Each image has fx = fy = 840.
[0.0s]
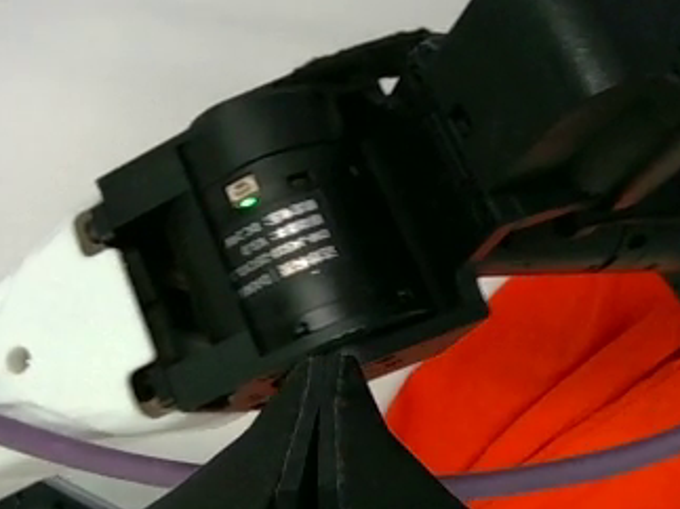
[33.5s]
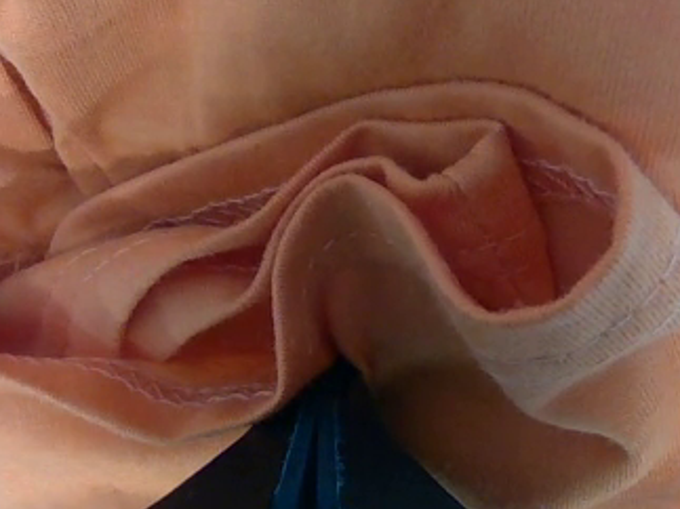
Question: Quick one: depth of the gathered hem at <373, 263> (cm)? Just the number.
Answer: 12.0

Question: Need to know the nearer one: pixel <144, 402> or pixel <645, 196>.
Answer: pixel <645, 196>

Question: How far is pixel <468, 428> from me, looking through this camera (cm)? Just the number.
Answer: 12.7

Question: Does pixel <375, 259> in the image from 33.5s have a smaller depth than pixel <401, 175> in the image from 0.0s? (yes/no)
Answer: yes

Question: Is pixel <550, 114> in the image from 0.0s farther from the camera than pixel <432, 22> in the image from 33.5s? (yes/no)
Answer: yes

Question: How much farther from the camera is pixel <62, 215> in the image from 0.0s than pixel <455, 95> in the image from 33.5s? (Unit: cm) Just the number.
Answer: 58.8

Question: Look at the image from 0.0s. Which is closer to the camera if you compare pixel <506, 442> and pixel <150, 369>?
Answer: pixel <150, 369>

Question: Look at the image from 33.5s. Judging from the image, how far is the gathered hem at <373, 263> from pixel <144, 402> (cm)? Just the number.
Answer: 4.7

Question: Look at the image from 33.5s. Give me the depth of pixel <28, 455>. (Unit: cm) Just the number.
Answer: 15.9

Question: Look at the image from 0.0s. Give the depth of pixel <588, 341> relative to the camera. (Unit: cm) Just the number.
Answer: 49.0

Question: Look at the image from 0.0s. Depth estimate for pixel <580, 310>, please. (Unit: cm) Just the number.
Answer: 49.4

